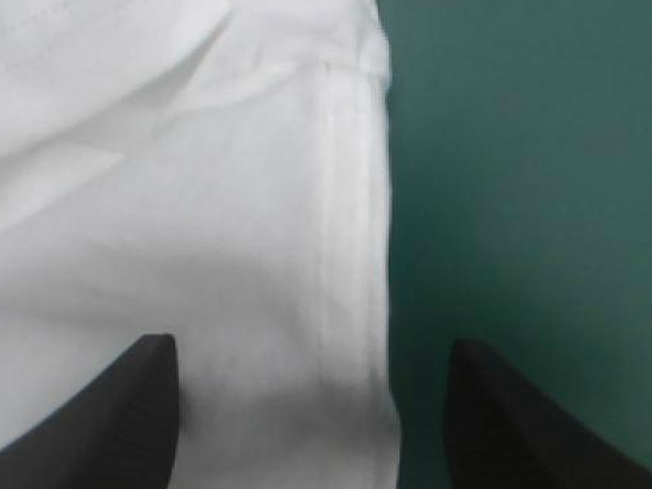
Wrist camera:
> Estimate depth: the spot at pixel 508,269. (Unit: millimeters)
142
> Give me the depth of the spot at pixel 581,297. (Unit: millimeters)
141
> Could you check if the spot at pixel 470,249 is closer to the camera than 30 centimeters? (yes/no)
yes
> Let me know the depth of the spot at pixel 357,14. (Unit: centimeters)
13.7
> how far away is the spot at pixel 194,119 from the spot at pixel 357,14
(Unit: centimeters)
4.1
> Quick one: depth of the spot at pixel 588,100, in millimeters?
137
